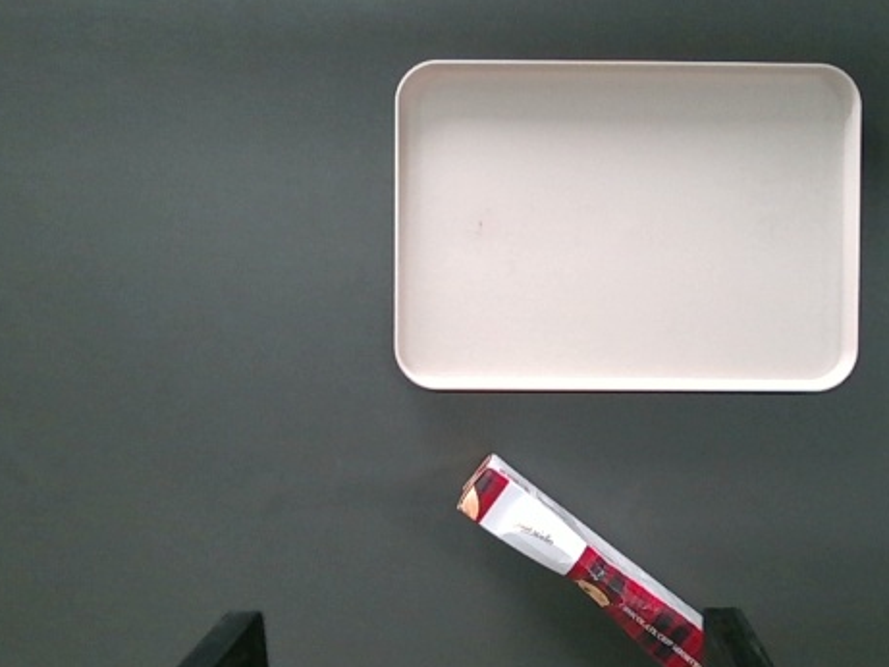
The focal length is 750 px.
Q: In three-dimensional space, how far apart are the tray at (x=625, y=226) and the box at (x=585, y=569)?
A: 280 mm
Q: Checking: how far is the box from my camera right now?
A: 544 mm
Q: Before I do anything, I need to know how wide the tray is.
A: 274 mm
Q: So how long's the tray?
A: 386 mm
